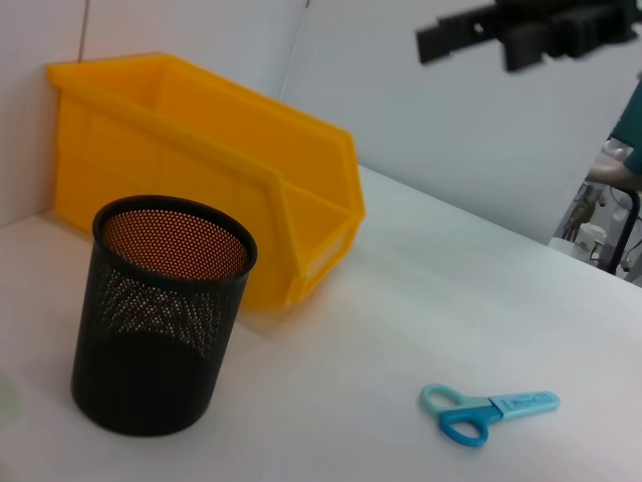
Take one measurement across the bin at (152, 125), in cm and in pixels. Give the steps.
Physical size ≈ 24.0 cm
Opposite edges: (59, 115), (351, 243)
Apparent size = √((351 − 59)² + (243 − 115)²) = 319 px
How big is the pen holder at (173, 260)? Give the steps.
Physical size ≈ 12.8 cm
Opposite edges: (148, 435), (180, 199)
Apparent size = √((180 − 148)² + (435 − 199)²) = 238 px
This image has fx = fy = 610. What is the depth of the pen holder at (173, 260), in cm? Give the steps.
Distance from the camera = focal length × physical size / apparent size = 610 × 12.8 / 238 = 32.8 cm
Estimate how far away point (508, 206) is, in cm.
79.1
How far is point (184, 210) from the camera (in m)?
0.346
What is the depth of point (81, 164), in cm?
44.3
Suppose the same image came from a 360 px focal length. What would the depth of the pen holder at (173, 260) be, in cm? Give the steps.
Distance from the camera = focal length × physical size / apparent size = 360 × 12.8 / 238 = 19.4 cm
